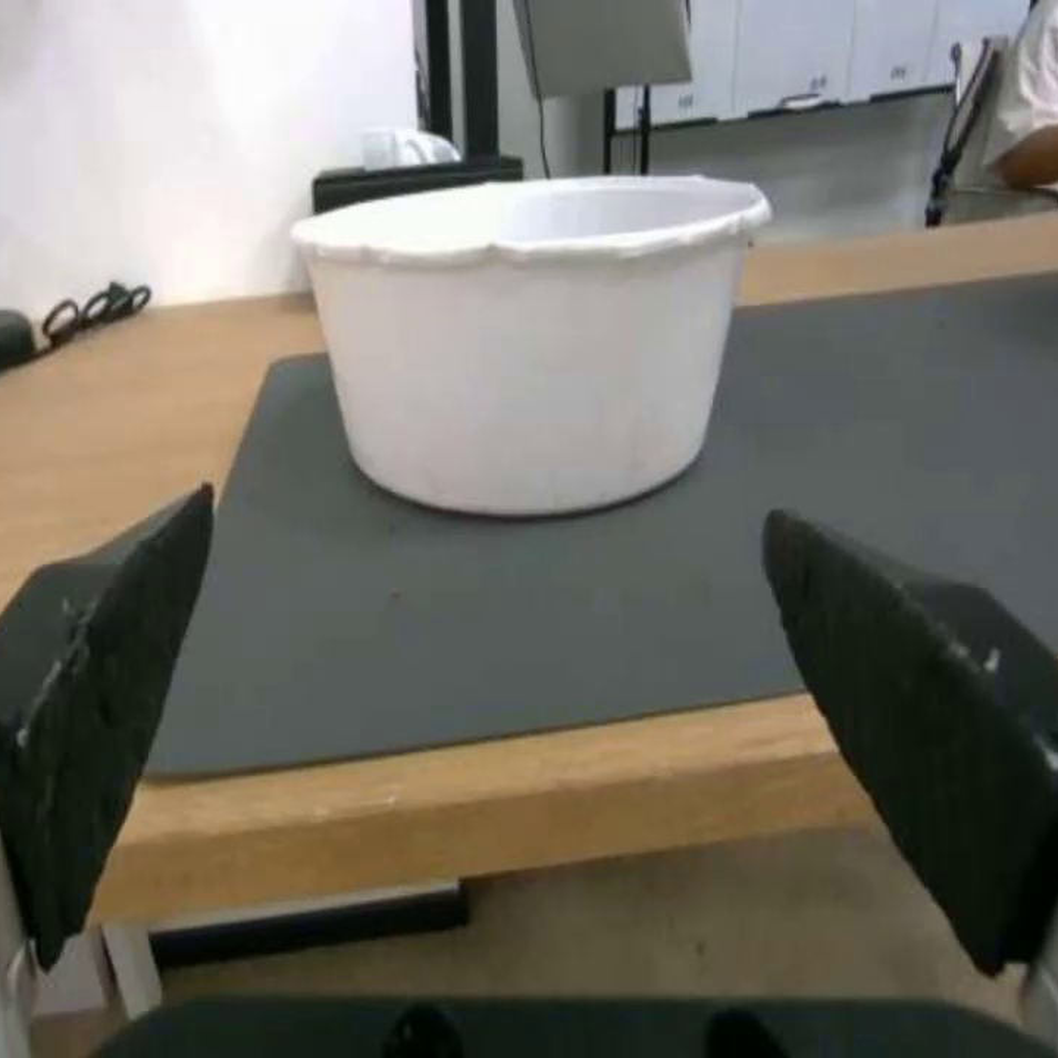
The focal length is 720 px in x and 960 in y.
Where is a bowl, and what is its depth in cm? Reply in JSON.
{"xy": [531, 338], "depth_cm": 29.2}
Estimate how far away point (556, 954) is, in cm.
110.3
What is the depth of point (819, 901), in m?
1.134
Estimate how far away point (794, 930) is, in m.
1.097
